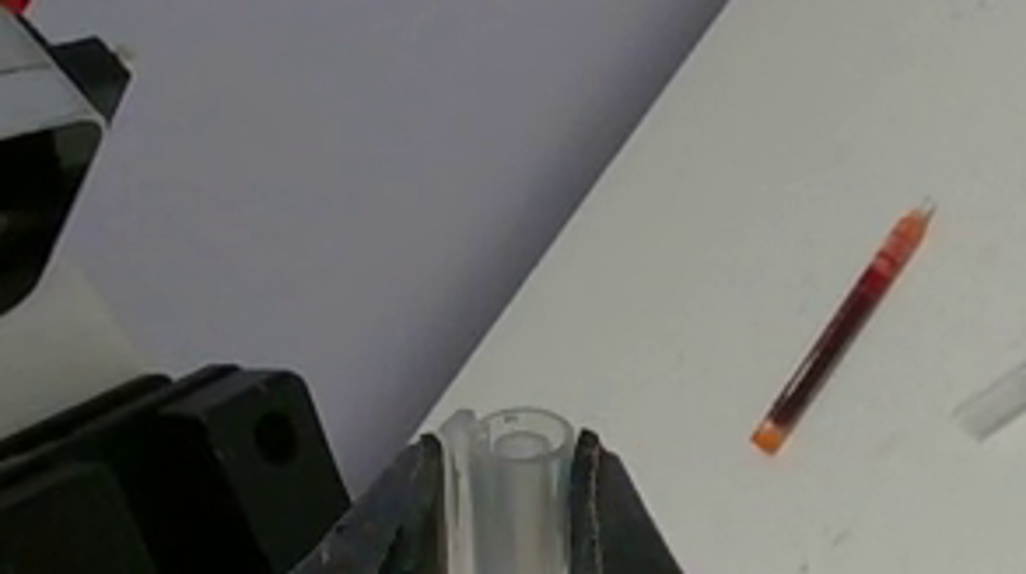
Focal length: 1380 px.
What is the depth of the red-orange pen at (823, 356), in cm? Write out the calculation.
True span ≈ 12.1 cm
Edge pixels: (760, 451), (925, 207)
Span in pixels = √((925 - 760)² + (451 - 207)²) = 295 px
Depth = focal length × true span / span in pixels = 1380 × 12.1 / 295 = 56.6 cm
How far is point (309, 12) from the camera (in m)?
0.685
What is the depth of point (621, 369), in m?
0.656
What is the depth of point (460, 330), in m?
0.774
